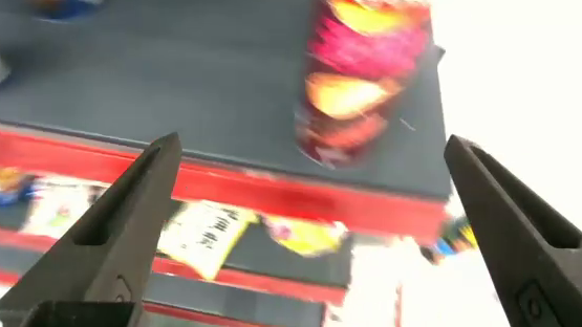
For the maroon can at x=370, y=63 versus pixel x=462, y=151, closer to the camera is pixel x=462, y=151.
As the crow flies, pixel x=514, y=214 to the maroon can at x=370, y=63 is 0.11 meters.
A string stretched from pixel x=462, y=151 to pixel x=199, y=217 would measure 0.60 meters.
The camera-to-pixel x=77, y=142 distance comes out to 0.28 meters.
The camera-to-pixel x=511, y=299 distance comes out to 0.08 meters.
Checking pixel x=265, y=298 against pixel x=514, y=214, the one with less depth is pixel x=514, y=214.
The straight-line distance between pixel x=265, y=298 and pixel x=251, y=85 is 0.81 meters.
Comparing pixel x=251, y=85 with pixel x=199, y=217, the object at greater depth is pixel x=199, y=217.
